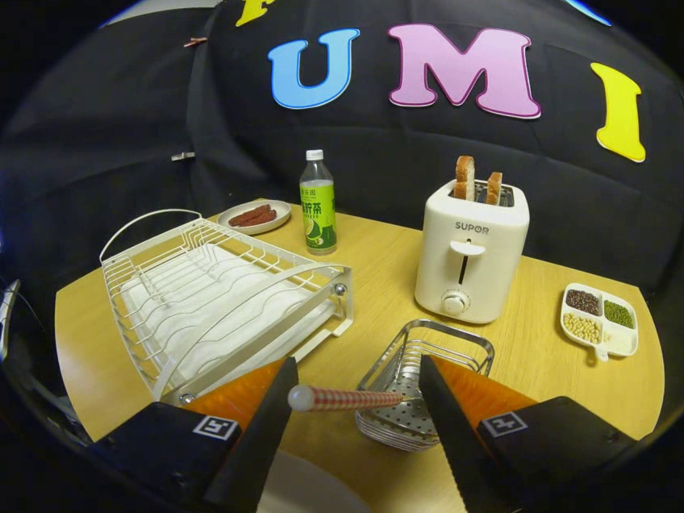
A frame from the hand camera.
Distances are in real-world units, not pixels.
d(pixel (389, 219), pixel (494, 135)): 37.1 cm
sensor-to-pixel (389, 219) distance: 69.4 cm
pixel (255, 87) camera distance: 67.1 cm
